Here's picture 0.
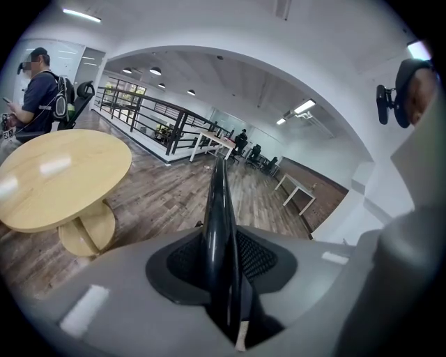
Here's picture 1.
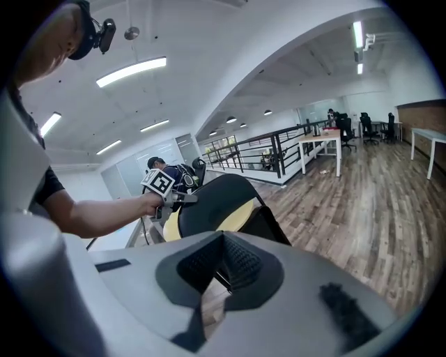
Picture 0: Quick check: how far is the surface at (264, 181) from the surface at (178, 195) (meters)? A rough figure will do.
3.5 m
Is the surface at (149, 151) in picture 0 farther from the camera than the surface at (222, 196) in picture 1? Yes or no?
Yes
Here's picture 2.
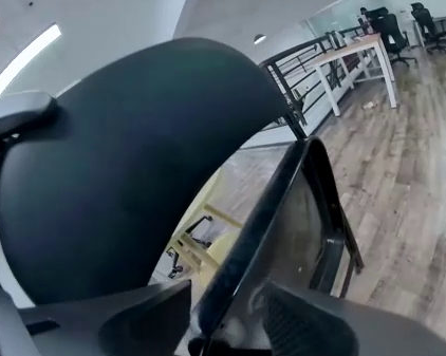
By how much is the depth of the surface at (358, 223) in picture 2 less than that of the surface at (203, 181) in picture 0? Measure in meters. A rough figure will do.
1.2 m
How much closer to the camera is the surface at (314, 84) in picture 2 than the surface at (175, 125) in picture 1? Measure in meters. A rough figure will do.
2.6 m
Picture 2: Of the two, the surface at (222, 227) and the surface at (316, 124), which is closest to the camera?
The surface at (222, 227)
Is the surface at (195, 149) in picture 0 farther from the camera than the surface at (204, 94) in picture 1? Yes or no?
No
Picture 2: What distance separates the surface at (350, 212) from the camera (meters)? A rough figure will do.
0.8 m
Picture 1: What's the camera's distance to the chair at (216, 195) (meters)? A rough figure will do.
0.5 m
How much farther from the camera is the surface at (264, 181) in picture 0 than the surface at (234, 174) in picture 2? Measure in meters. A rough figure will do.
1.7 m
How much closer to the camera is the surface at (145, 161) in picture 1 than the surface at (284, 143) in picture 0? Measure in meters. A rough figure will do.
0.9 m
